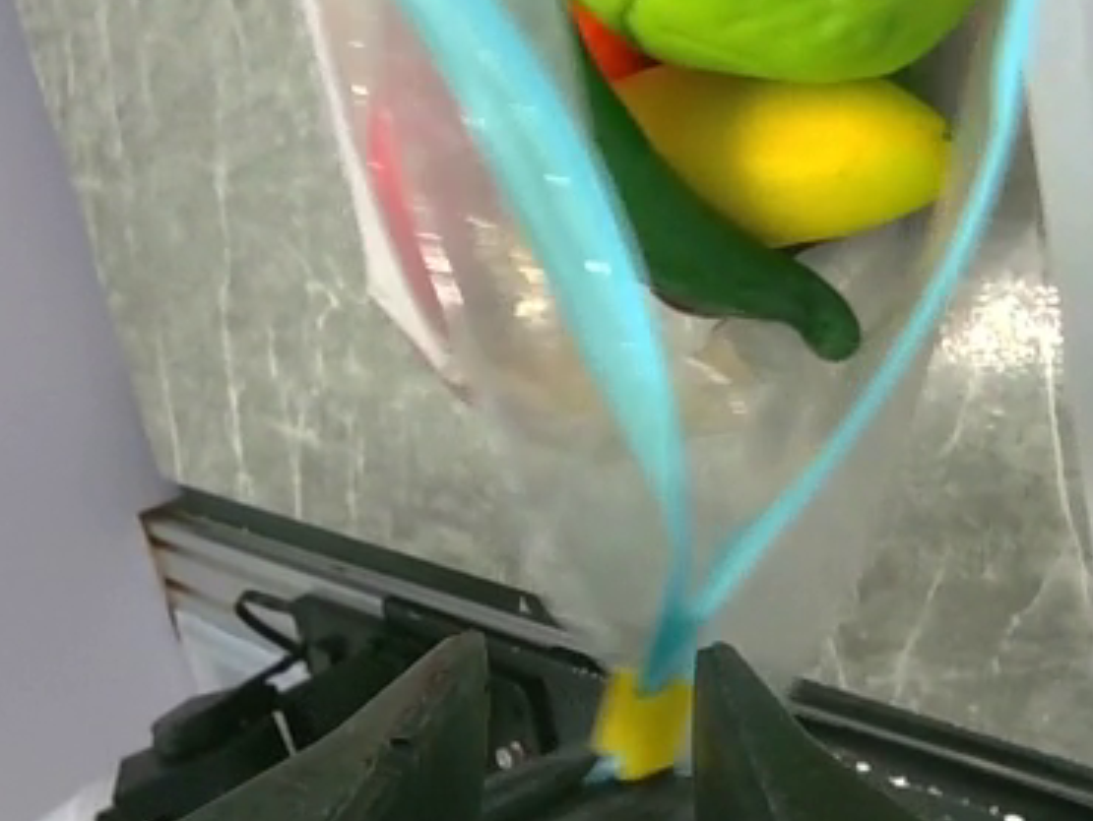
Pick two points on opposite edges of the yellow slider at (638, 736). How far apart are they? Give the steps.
True size ~ 1.3 cm
Opposite edges: (630, 781), (647, 694)
Size in pixels = sqrt((647 - 630)**2 + (781 - 694)**2) = 89 px
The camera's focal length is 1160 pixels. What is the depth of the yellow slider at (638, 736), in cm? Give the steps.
Distance from the camera = focal length * true size / size in pixels = 1160 * 1.3 / 89 = 16.9 cm
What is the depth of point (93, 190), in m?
0.640
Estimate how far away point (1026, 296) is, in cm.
27.6
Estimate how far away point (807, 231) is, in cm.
19.4
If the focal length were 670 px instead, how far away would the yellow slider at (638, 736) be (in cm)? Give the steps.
Distance from the camera = focal length * true size / size in pixels = 670 * 1.3 / 89 = 9.8 cm
